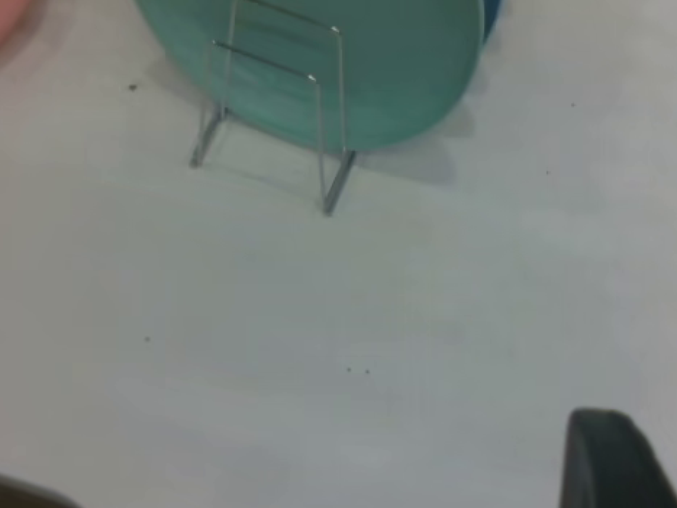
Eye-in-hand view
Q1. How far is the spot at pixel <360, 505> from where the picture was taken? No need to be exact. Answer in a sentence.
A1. The z-distance from the camera to the spot at pixel <360, 505> is 423 mm.

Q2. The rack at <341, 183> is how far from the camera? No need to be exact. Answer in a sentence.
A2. The range from the camera to the rack at <341, 183> is 520 mm.

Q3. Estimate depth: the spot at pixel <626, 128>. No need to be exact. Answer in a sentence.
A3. The distance from the camera to the spot at pixel <626, 128> is 559 mm.

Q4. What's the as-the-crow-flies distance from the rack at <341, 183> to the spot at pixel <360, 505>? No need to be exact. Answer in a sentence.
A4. The distance separating the rack at <341, 183> and the spot at pixel <360, 505> is roughly 189 mm.

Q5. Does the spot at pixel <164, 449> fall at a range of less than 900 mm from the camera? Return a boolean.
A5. true

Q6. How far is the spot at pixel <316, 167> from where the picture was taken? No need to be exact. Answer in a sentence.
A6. In camera coordinates, the spot at pixel <316, 167> has a depth of 525 mm.

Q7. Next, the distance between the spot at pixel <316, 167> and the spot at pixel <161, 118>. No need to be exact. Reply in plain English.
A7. Straight-line distance, the spot at pixel <316, 167> to the spot at pixel <161, 118>: 100 mm.

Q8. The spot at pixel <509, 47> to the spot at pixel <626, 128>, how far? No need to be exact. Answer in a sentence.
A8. Taking depth into account, the spot at pixel <509, 47> and the spot at pixel <626, 128> are 94 mm apart.

